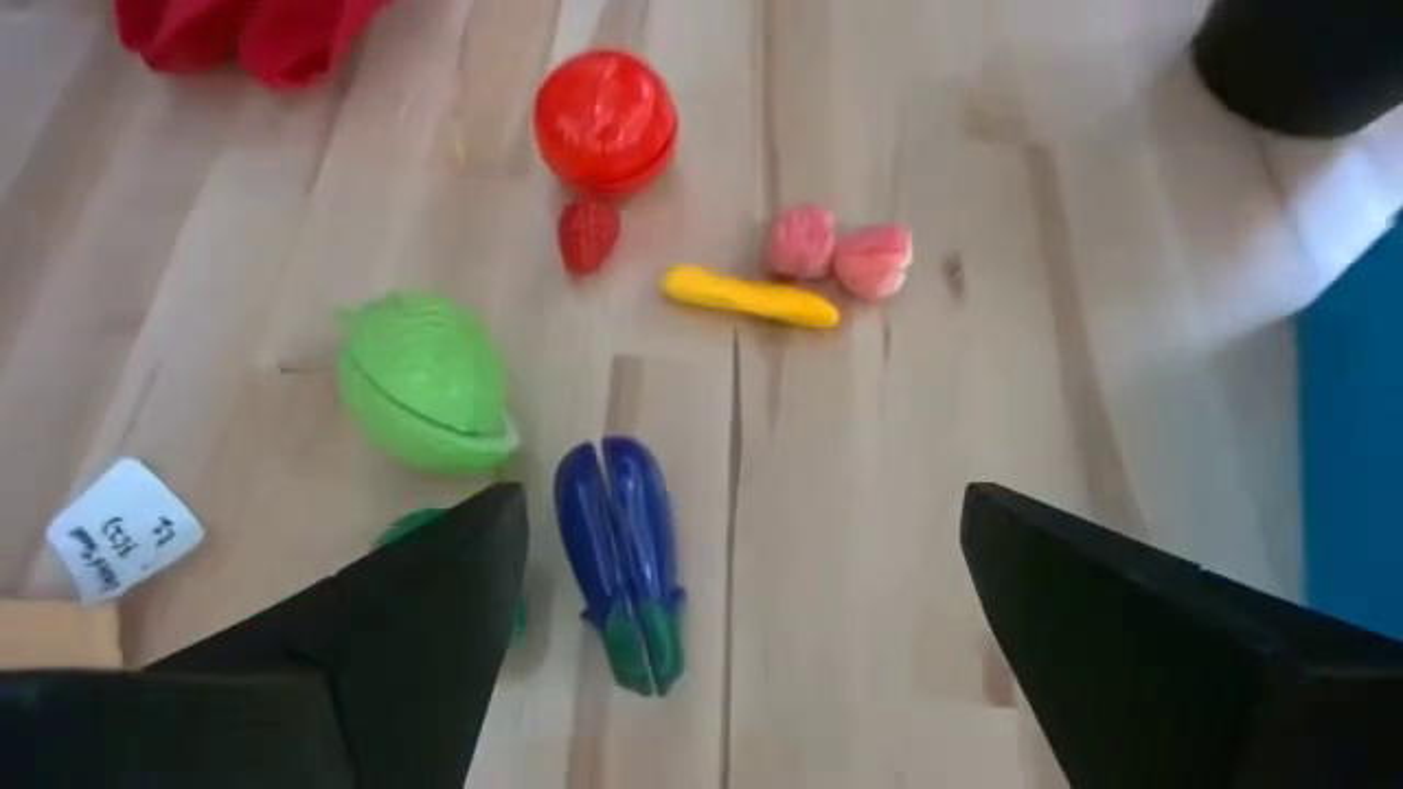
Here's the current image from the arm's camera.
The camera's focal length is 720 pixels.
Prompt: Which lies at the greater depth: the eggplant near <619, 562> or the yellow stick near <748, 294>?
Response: The yellow stick

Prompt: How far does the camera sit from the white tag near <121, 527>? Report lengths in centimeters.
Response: 22.9 cm

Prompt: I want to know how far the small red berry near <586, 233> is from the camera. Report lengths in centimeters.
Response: 25.8 cm

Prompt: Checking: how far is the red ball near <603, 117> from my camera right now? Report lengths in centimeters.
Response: 25.8 cm

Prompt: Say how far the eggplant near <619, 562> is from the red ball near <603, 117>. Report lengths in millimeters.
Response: 159 mm

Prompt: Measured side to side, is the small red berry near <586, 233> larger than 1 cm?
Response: Yes

